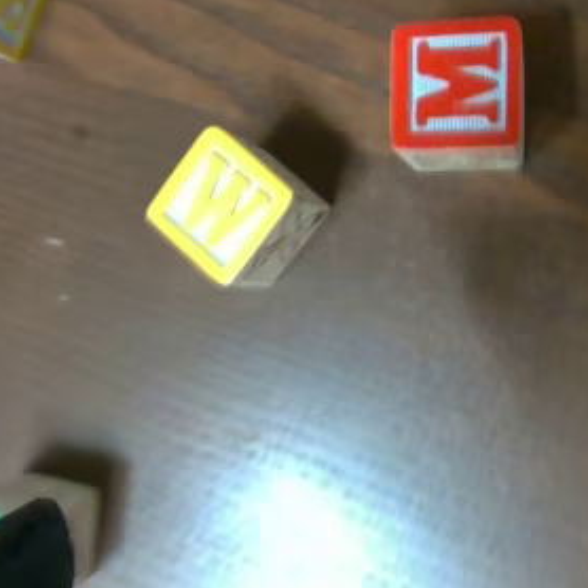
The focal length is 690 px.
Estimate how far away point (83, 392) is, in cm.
21.5
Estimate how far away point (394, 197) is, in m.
0.192
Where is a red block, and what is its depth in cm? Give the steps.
Position in the image: (453, 56)
Edge pixels: (392, 94), (523, 94)
Span in pixels = 523 − 392 = 131 px
Actual span ≈ 3.0 cm
Depth = focal length × actual span ÷ span in pixels = 690 × 3.0 ÷ 131 = 15.8 cm
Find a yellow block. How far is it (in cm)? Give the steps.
Position in the image: (223, 199)
Edge pixels: (184, 253), (256, 156)
Span in pixels = √((256 − 184)² + (253 − 156)²) = 121 px
Actual span ≈ 3.0 cm
Depth = focal length × actual span ÷ span in pixels = 690 × 3.0 ÷ 121 = 17.1 cm
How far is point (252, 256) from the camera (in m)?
0.171
